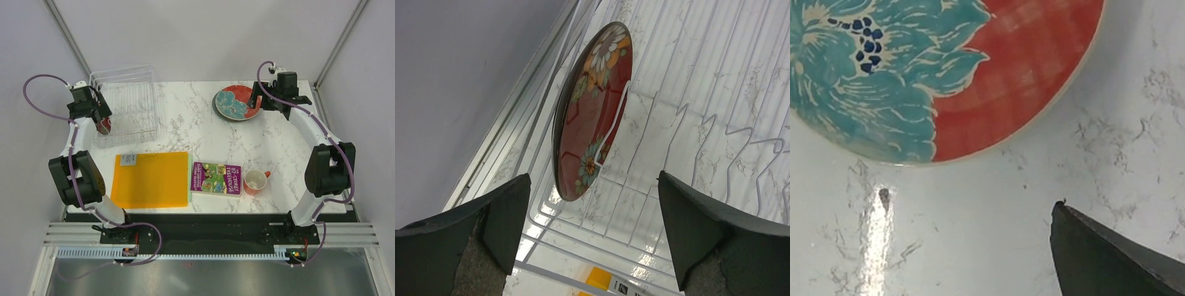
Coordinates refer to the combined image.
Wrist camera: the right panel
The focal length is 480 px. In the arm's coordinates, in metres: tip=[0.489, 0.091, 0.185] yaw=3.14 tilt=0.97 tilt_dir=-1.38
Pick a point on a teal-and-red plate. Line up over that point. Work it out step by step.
Teal-and-red plate: pixel (929, 11)
Spot straight below the gripper: (985, 202)
Offset right in the picture ≈ -0.026 m
Offset up in the picture ≈ 0.117 m
Picture right, in the arm's axes = (cos(yaw), sin(yaw)) = (cos(3.14), sin(3.14)) = (-1.000, 0.002)
Picture up, in the arm's axes = (-sin(yaw), cos(yaw)) = (-0.002, -1.000)
Move = offset right × picture right + offset up × picture up = -0.026 × (-1.000, 0.002) + 0.117 × (-0.002, -1.000) = (0.026, -0.117) m
Goal = tip + move = (0.489, 0.091) + (0.026, -0.117) = (0.515, -0.026) m
Length of the move = √(0.026² + (-0.117)²) = 0.120 m
Lined up before moving (within 0.02 m)? 0.120 ≥ 0.02, so no
